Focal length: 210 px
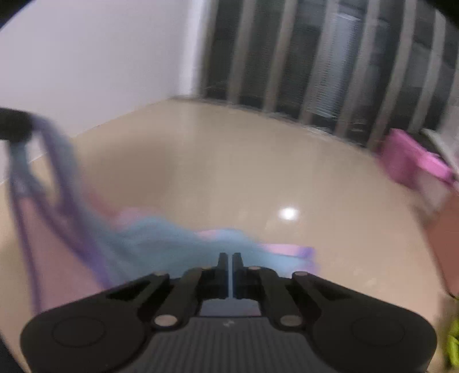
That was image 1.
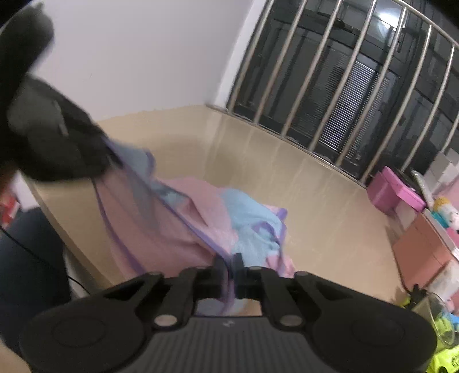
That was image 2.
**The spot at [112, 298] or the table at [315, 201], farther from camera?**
table at [315, 201]

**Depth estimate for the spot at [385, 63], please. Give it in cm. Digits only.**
52.5

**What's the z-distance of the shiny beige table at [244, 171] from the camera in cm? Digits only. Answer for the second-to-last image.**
38.7

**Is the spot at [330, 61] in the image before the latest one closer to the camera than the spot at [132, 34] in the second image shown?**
Nope

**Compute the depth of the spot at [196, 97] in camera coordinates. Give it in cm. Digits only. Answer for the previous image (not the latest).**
77.9

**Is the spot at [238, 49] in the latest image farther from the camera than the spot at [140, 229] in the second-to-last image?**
Yep

